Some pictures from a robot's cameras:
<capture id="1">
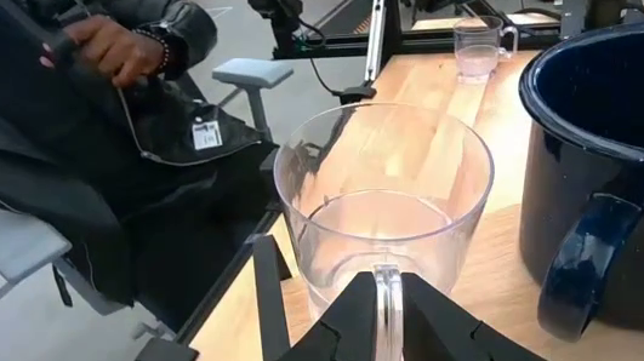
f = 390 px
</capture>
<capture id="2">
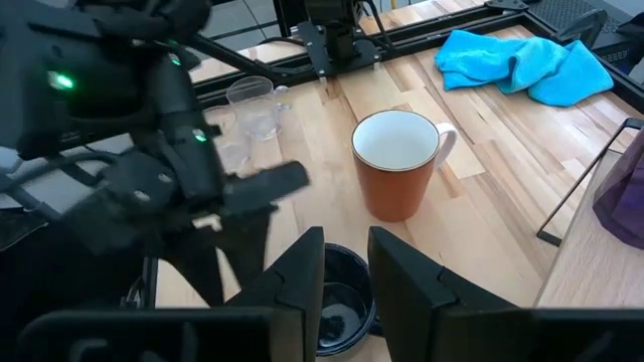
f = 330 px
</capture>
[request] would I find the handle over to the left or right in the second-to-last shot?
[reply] right
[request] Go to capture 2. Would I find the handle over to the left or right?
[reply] right
